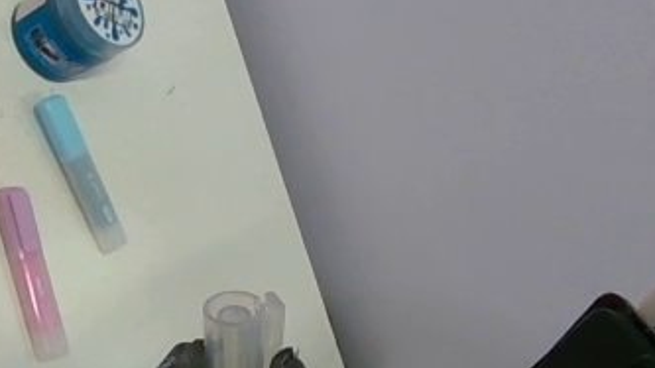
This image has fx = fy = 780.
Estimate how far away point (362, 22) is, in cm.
73.5
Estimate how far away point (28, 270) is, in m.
0.509
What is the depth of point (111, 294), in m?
0.574
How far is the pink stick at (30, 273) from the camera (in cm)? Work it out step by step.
Real span ≈ 11.7 cm
Opposite edges: (7, 188), (54, 359)
Span in the image = √((54 - 7)² + (359 - 188)²) = 177 px
Distance = focal length × real span / span in the image = 780 × 11.7 / 177 = 51.6 cm
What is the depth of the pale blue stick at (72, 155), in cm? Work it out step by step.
Real span ≈ 11.8 cm
Opposite edges: (46, 99), (116, 249)
Span in the image = √((116 - 46)² + (249 - 99)²) = 166 px
Distance = focal length × real span / span in the image = 780 × 11.8 / 166 = 55.4 cm
